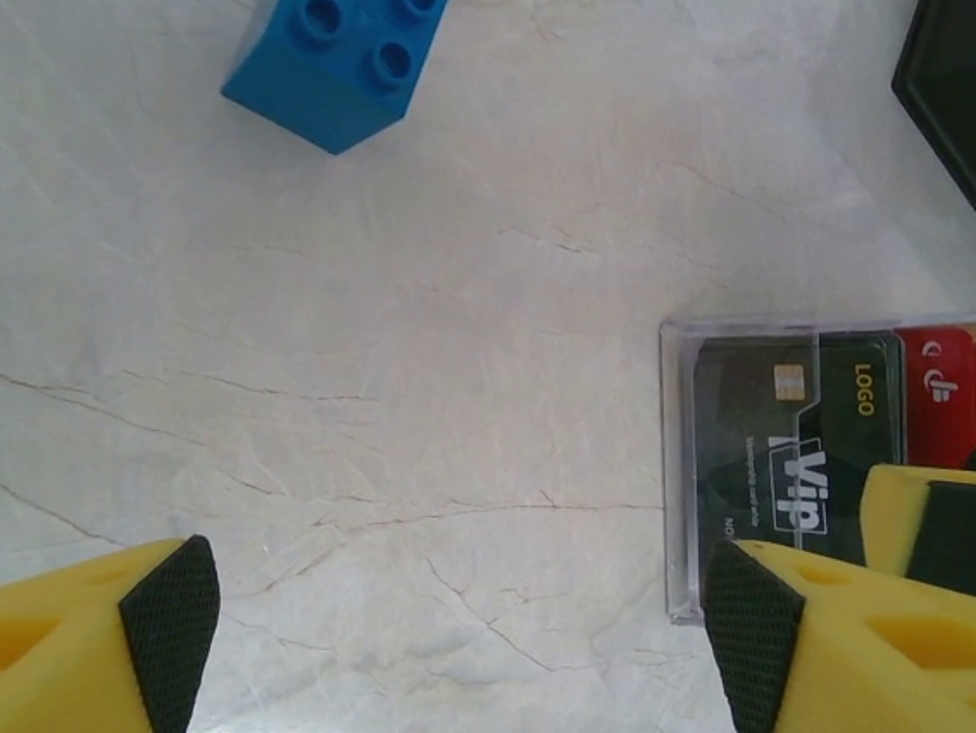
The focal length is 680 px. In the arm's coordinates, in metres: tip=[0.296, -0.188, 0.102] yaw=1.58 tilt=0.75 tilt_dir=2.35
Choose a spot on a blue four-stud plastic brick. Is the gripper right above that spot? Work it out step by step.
Blue four-stud plastic brick: pixel (337, 28)
Where the gripper would land: (262, 481)
Offset right in the image ≈ -0.001 m
Offset up in the image ≈ 0.093 m
Image right, in the arm's axes = (cos(yaw), sin(yaw)) = (cos(1.58), sin(1.58)) = (-0.009, 1.000)
Image up, in the arm's axes = (-sin(yaw), cos(yaw)) = (-1.000, -0.009)
Move = offset right × image right + offset up × image up = -0.001 × (-0.009, 1.000) + 0.093 × (-1.000, -0.009) = (-0.093, -0.002) m
Target = tip + move = (0.296, -0.188) + (-0.093, -0.002) = (0.203, -0.190) m
Length of the move = √((-0.093)² + (-0.002)²) = 0.093 m
Lined up (within 0.02 m)? 0.093 ≥ 0.02, so no
